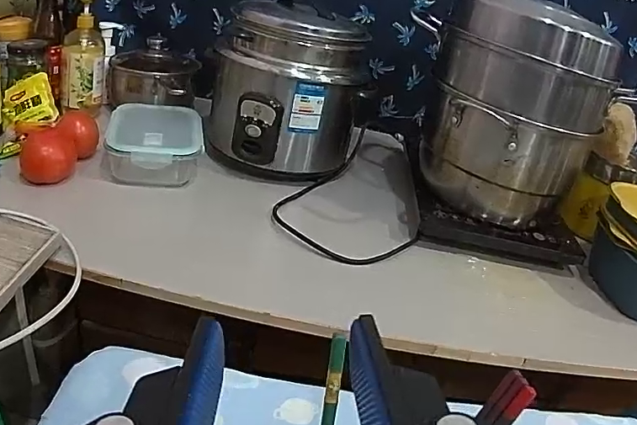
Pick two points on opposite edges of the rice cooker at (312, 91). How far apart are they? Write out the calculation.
Actual span ≈ 25.3 cm
Edge pixels: (215, 79), (370, 99)
Span in the image = √((370 - 215)² + (99 - 79)²) = 156 px
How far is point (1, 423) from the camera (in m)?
0.55
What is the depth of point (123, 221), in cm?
65.8
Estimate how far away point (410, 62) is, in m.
1.01
